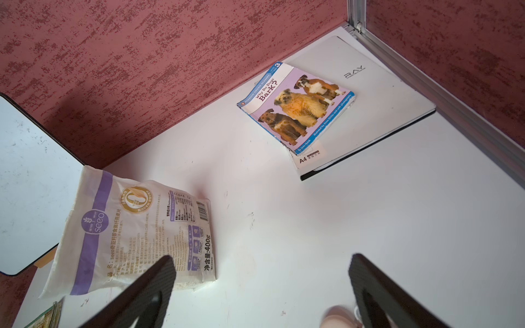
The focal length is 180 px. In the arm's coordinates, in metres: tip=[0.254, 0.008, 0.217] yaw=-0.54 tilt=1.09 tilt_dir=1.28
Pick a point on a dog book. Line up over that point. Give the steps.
Dog book: at (294, 103)
Going straight down, the gripper lands at: (324, 280)
Error right in the image ≈ -0.004 m
Error up in the image ≈ 0.304 m
Image right, in the arm's axes = (cos(yaw), sin(yaw)) = (cos(-0.54), sin(-0.54)) = (0.858, -0.514)
Image up, in the arm's axes = (-sin(yaw), cos(yaw)) = (0.514, 0.858)
Move = error right × image right + error up × image up = -0.004 × (0.858, -0.514) + 0.304 × (0.514, 0.858) = (0.153, 0.263) m
New position = tip + move = (0.254, 0.008) + (0.153, 0.263) = (0.407, 0.271) m
Length of the move = √(0.153² + 0.263²) = 0.304 m
Lined up before the move (within 0.02 m)? 0.304 ≥ 0.02, so no
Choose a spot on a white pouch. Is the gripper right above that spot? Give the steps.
White pouch: at (132, 222)
Going straight down, the gripper lands at: (324, 280)
Error right in the image ≈ -0.231 m
Error up in the image ≈ 0.062 m
Image right, in the arm's axes = (cos(yaw), sin(yaw)) = (cos(-0.54), sin(-0.54)) = (0.858, -0.514)
Image up, in the arm's axes = (-sin(yaw), cos(yaw)) = (0.514, 0.858)
Move = error right × image right + error up × image up = -0.231 × (0.858, -0.514) + 0.062 × (0.514, 0.858) = (-0.166, 0.172) m
New position = tip + move = (0.254, 0.008) + (-0.166, 0.172) = (0.088, 0.180) m
Length of the move = √((-0.166)² + 0.172²) = 0.239 m
Lined up (within 0.02 m)? 0.239 ≥ 0.02, so no
